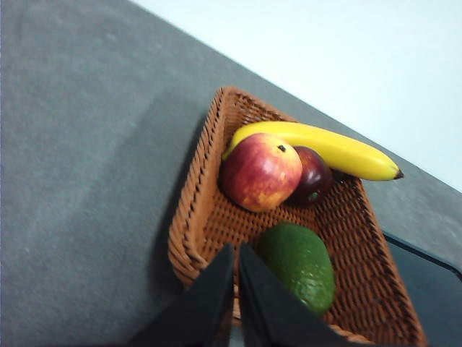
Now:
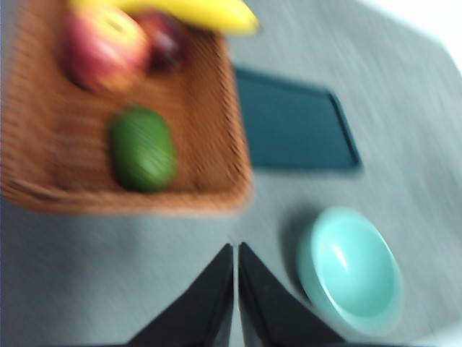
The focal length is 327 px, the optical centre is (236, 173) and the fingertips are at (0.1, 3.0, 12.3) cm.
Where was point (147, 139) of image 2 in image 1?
[309, 251]
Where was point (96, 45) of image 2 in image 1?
[264, 158]
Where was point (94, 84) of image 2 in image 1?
[248, 196]
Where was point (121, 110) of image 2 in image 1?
[261, 229]
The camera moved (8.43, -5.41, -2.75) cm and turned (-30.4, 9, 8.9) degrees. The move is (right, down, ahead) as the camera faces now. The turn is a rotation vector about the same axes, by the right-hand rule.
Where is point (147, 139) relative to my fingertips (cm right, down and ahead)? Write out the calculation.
In image 1: (309, 251)
Lens distortion: small
With the camera's turn undone = (309, 251) rotated by (30.4, -9, -8.9) degrees = (254, 65)
Parallax in x = 254 - 147 = 107 px
Pixels from centre = 254 - 236 = 18 px
Depth = (focal length × move right - pixels from centre × move ahead) / parallax = (327 × 8.43 - 18 × (-2.75)) / 107 = (2756.61 - (-49.5)) / 107 = 2806.11 / 107 = 26.2 cm
Right of the camera = (x - centre x) × depth / focal length = (147 - 236) × 26.2 / 327 = -7.1 cm
Down from the camera = (y - centre y) × depth / focal length = (139 - 173) × 26.2 / 327 = -2.7 cm
From the fingertips = (right, down, depth) - fingertips = (-7.1, -2.7, 26.2) - (0.1, 3.0, 12.3) = (-7.2, -5.7, 13.9) cm
Between the fingers? no
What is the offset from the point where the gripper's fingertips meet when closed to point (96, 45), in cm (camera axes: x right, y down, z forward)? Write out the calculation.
In image 1: (264, 158)
Lens distortion: small
With the camera's turn undone = (264, 158) rotated by (30.4, -9, -8.9) degrees = (193, -40)
Parallax in x = 193 - 96 = 97 px
Pixels from centre = 193 - 236 = -43 px
Depth = (focal length × move right - pixels from centre × move ahead) / parallax = (327 × 8.43 - (-43) × (-2.75)) / 97 = (2756.61 - 118.25) / 97 = 2638.36 / 97 = 27.2 cm
Right of the camera = (x - centre x) × depth / focal length = (96 - 236) × 27.2 / 327 = -11.6 cm
Down from the camera = (y - centre y) × depth / focal length = (45 - 173) × 27.2 / 327 = -10.6 cm
From the fingertips = (right, down, depth) - fingertips = (-11.6, -10.6, 27.2) - (0.1, 3.0, 12.3) = (-11.7, -13.6, 14.9) cm
Between the fingers? no
